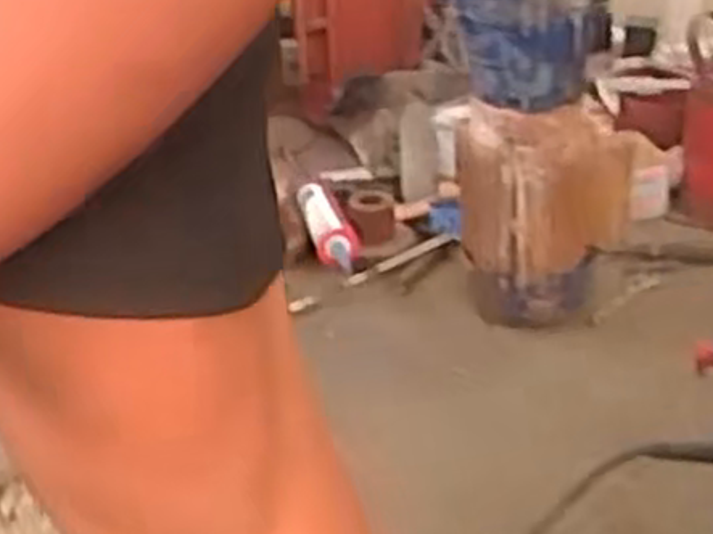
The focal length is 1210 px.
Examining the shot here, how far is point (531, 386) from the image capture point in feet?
4.821

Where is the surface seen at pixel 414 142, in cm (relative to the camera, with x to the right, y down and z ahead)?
(9.0, -19.1, 187.6)

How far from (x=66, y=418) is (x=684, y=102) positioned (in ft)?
5.222

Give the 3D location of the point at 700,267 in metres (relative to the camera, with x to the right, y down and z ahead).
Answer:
(0.455, 0.002, 1.601)

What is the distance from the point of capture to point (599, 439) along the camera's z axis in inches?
53.56

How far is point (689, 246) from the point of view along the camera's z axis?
5.524 ft

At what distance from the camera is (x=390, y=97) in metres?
1.984

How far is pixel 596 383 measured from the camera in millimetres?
1415

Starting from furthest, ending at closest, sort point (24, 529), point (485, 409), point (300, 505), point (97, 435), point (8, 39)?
point (485, 409) → point (24, 529) → point (300, 505) → point (97, 435) → point (8, 39)

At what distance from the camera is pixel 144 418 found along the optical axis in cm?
42.5

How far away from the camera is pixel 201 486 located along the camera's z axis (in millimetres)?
428

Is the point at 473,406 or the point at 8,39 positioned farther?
the point at 473,406

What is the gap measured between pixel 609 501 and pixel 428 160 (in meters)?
0.783

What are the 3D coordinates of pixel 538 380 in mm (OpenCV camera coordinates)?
(221, 138, 1470)

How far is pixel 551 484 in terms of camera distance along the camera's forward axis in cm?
136.5

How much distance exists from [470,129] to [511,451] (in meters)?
0.390

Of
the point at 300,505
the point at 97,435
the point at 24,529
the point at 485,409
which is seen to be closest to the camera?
the point at 97,435

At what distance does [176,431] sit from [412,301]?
47.50 inches

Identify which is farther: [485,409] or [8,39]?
[485,409]

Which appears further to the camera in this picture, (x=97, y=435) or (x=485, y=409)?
(x=485, y=409)

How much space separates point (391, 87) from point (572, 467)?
2.765 feet

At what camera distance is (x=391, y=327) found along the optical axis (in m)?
1.611

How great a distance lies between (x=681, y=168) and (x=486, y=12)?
563 millimetres
